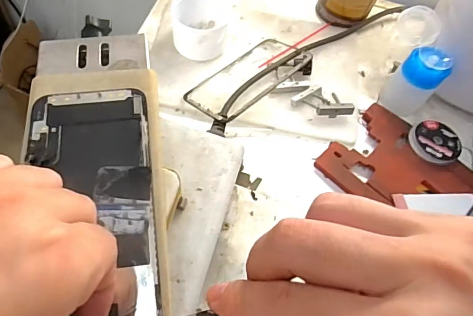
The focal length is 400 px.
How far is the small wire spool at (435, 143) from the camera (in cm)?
41.1
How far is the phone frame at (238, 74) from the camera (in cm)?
43.9
